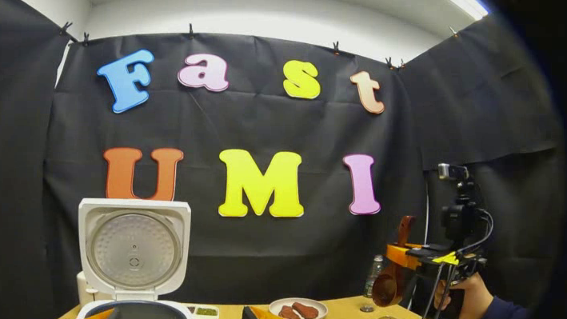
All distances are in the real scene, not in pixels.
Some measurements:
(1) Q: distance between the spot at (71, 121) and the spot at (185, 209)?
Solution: 796 mm
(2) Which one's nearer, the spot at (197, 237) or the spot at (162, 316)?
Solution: The spot at (162, 316)
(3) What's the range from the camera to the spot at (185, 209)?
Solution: 407 mm
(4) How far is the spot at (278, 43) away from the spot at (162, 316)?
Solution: 1380 mm
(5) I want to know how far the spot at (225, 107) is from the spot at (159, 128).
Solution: 286 mm
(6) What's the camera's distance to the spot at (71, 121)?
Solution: 752 mm
